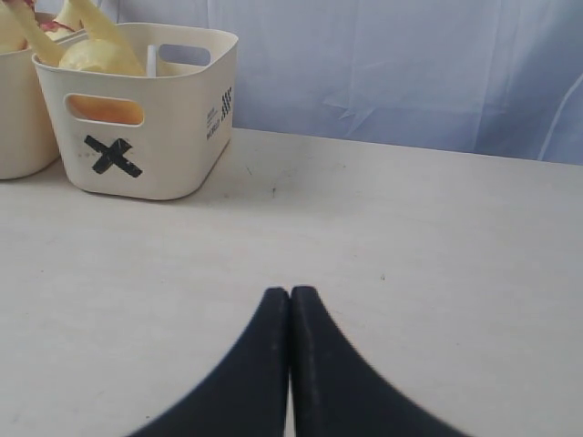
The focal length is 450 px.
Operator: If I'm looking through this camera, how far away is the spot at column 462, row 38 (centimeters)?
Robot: The camera is 71.2 cm from the spot at column 462, row 38.
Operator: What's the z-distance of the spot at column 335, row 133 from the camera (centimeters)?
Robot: It's 82.9 cm away.
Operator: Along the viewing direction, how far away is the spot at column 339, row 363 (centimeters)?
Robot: It's 7.9 cm away.
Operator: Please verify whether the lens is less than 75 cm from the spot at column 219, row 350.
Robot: yes
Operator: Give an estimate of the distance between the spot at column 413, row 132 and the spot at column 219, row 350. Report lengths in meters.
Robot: ~0.591 m
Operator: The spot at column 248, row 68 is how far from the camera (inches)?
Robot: Looks like 31.0 in.
